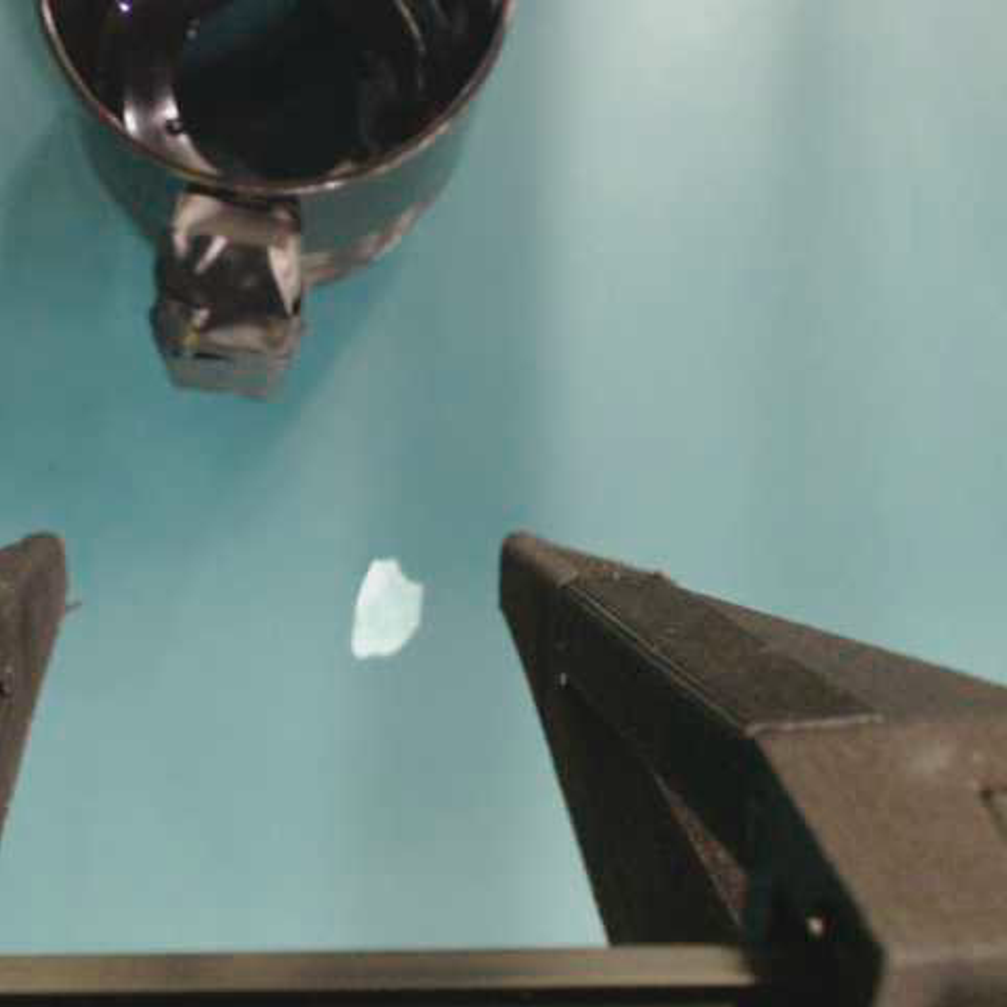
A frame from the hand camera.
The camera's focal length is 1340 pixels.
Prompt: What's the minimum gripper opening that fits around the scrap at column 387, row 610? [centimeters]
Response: Maybe 1.3cm.

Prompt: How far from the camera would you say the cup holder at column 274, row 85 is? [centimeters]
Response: That's 25.5cm.

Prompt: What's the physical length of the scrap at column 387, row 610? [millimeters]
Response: 19mm, roughly.

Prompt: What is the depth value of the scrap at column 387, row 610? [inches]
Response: I'd estimate 10.0in.

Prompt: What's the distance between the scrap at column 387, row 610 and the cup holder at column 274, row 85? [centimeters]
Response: About 10.2cm, straight-line.

